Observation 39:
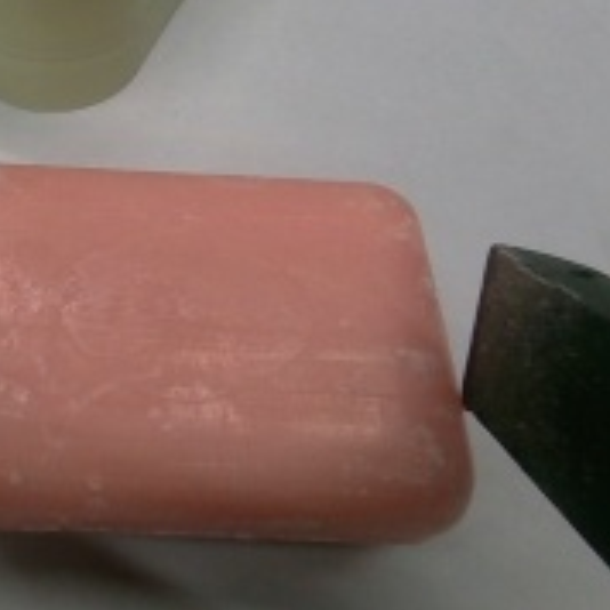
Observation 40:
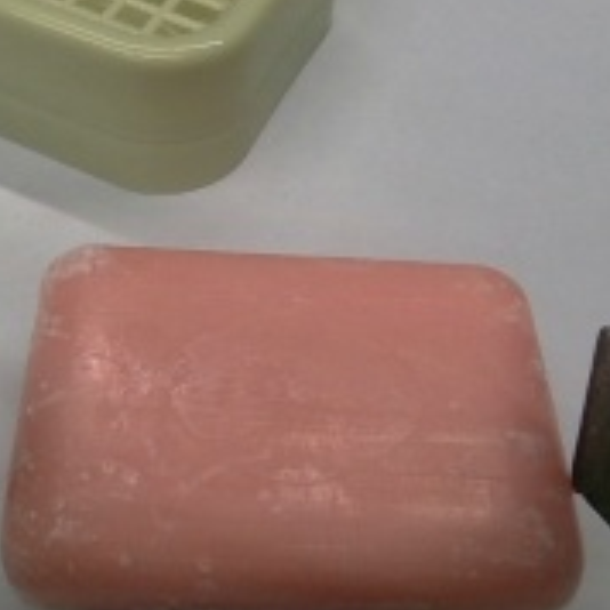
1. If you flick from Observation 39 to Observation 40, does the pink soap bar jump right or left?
right
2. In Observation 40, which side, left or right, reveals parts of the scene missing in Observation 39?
left
